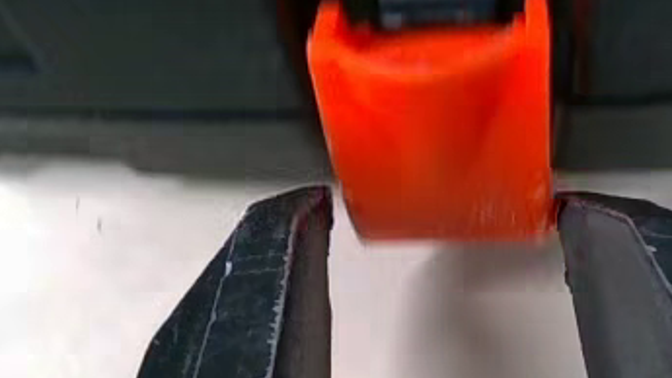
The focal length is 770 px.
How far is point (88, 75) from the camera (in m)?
0.102
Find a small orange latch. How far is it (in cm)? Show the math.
Location: (433, 112)
Edges: (321, 118), (547, 113)
Span in pixels = √((547 - 321)² + (118 - 113)²) = 226 px
Actual span ≈ 2.7 cm
Depth = focal length · actual span / span in pixels = 770 · 2.7 / 226 = 9.2 cm
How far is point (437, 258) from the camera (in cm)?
12.9
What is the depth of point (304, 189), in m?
0.101
